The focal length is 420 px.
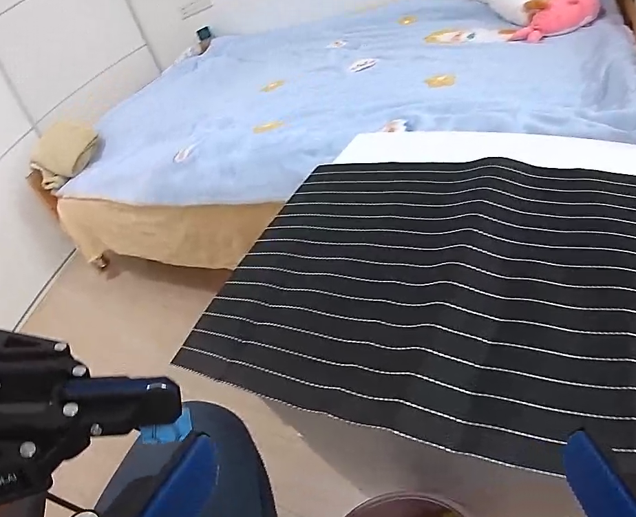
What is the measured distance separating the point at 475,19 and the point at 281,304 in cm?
126.6

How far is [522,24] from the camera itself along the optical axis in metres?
1.009

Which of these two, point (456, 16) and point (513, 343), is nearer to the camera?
point (513, 343)

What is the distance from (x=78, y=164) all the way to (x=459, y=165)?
1414mm

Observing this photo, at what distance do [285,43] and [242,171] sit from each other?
106.8 centimetres

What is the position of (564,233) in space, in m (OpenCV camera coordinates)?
(0.198, -0.025, 0.304)

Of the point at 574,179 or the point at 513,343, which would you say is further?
the point at 574,179

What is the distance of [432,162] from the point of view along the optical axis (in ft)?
1.471

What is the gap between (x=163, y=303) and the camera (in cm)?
132.2

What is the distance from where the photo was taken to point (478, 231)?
332 mm

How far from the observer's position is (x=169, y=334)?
1.201m

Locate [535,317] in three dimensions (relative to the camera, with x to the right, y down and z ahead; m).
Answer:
(0.147, 0.038, 0.260)

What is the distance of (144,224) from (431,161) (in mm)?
884

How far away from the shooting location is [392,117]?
710 mm

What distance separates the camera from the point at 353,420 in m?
0.254

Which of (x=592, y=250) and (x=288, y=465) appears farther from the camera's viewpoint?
(x=288, y=465)

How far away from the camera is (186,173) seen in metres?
0.901
